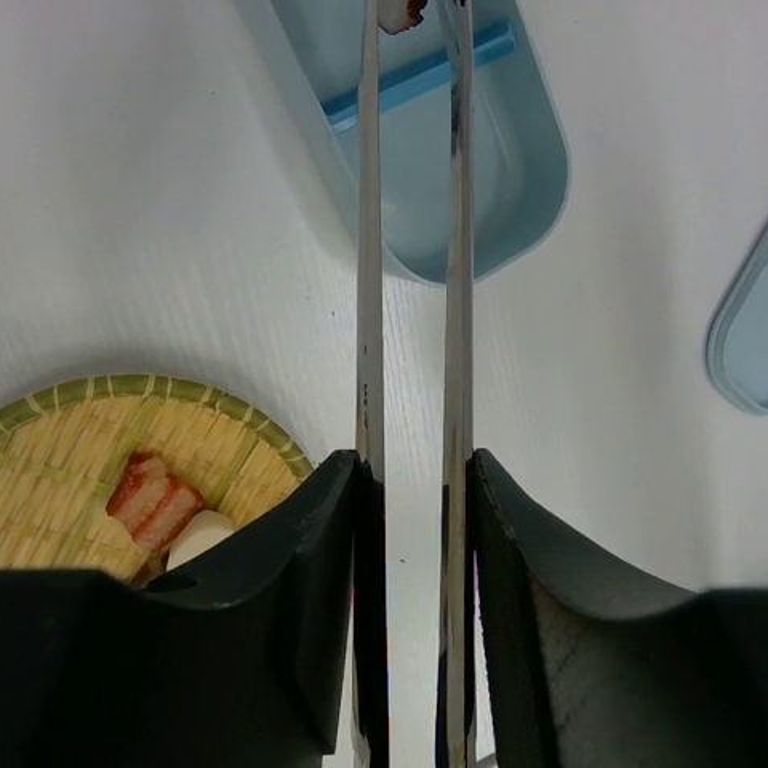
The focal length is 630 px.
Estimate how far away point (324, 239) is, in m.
0.293
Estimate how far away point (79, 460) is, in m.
0.260
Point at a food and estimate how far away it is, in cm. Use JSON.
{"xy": [154, 503], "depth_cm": 26.9}
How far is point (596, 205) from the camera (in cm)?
34.9
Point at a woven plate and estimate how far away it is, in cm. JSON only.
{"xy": [16, 495], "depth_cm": 25.3}
